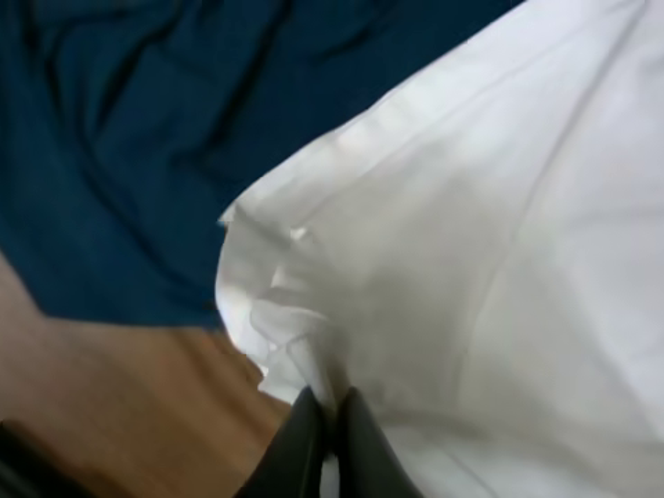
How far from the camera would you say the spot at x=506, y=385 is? 28.3 centimeters.
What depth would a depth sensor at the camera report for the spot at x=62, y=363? 27.0 centimeters.
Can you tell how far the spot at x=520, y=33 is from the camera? 22.6 centimeters.
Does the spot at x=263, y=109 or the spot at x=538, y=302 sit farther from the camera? The spot at x=538, y=302.
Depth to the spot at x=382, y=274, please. 26.0 centimeters.
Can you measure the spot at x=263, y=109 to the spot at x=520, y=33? 13.7 centimeters.
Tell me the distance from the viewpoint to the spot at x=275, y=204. 24.2 centimeters.
